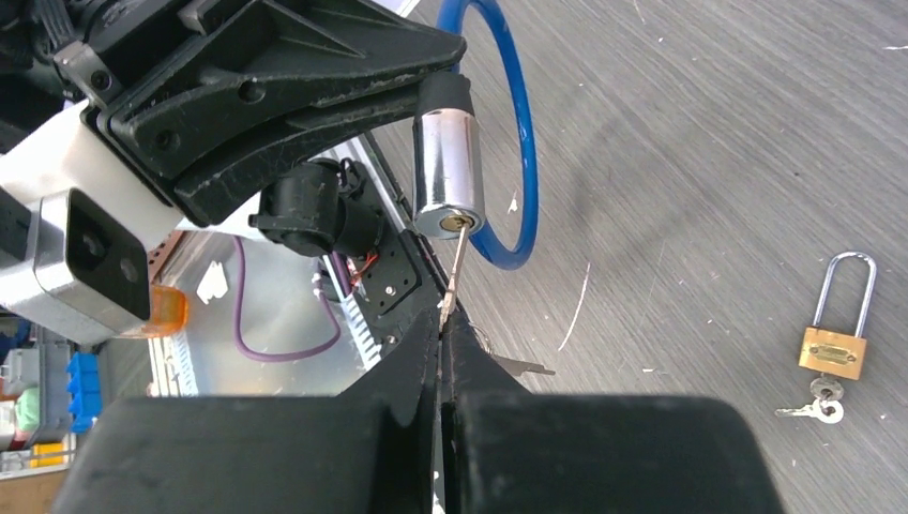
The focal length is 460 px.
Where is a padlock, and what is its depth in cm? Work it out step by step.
Position in the image: (833, 350)
Edge pixels: (828, 373), (855, 252)
Span in pixels = √((855 − 828)² + (373 − 252)²) = 124 px
True span ≈ 8.0 cm
Distance = focal length × true span ÷ span in pixels = 460 × 8.0 ÷ 124 = 29.7 cm
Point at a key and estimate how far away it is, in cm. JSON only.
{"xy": [827, 411], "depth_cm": 28.7}
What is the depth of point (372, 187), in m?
0.561
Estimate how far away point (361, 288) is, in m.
0.543
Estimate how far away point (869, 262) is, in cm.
28.7
